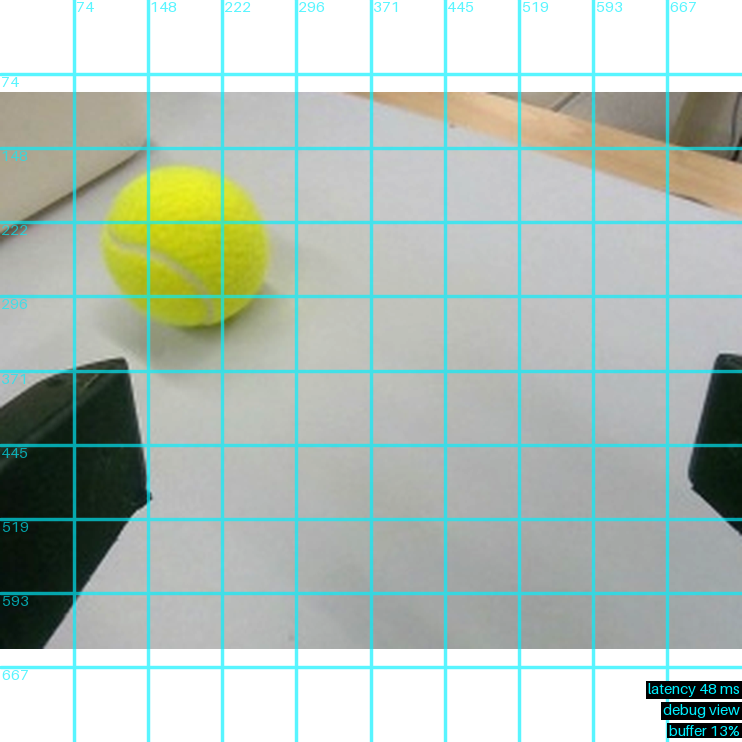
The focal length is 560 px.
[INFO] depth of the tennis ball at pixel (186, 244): 210 millimeters.
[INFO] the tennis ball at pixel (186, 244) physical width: 63 millimeters.
